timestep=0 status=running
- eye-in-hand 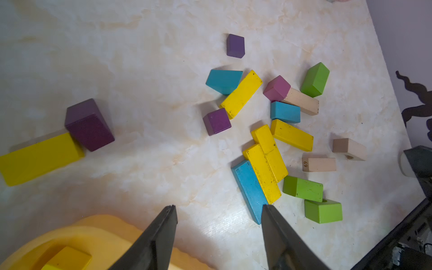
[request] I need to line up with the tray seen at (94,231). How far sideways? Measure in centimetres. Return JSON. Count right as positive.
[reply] {"right_cm": -10.3}
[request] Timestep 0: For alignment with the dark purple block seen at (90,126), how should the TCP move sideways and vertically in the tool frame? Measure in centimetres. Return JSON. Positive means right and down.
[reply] {"right_cm": -14.2, "down_cm": -1.5}
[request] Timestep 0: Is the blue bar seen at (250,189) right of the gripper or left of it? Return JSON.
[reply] {"value": "right"}
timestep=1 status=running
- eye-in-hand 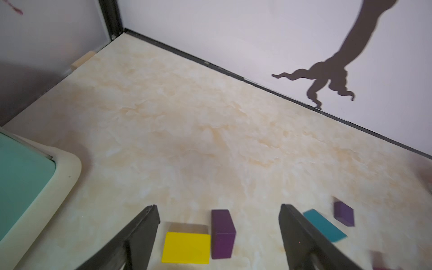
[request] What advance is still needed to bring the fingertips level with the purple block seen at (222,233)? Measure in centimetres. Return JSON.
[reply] {"value_cm": 5.9}
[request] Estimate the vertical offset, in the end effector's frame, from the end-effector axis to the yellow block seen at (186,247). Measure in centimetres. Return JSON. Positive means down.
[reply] {"down_cm": 12.8}
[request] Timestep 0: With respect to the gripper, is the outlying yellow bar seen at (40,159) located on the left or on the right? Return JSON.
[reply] {"value": "left"}
